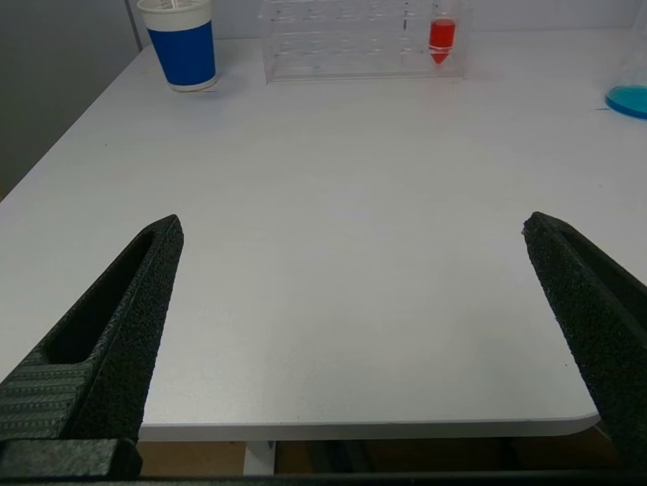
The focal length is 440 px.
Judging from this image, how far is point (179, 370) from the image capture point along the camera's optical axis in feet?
0.78

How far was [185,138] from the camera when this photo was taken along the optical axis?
0.43 m

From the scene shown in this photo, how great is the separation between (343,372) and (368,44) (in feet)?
1.47

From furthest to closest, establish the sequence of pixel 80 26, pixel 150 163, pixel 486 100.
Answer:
pixel 80 26
pixel 486 100
pixel 150 163

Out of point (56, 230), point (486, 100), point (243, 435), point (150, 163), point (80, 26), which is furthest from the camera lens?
point (80, 26)

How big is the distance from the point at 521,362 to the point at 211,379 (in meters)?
0.17

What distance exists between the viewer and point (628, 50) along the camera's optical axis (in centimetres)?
43.3

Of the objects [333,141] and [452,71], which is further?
[452,71]

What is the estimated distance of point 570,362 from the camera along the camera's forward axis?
0.23 m

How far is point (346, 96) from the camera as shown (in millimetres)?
484

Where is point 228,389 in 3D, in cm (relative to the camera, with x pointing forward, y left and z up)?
(22.9, 5.0, -7.7)

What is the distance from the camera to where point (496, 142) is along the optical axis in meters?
0.40

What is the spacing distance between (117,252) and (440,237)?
0.751ft

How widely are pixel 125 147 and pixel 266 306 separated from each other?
0.837 ft

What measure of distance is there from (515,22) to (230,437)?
68.7 cm

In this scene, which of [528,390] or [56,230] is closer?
[528,390]

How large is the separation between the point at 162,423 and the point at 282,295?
9.8 centimetres

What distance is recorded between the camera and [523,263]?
285 millimetres

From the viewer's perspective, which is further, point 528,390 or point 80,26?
point 80,26

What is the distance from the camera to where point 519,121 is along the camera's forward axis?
42.6cm

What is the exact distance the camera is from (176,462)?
0.783ft

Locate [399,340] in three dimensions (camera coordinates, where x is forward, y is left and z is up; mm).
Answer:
(247, -43, -55)

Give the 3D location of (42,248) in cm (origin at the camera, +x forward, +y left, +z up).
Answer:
(31.6, 20.6, -0.4)
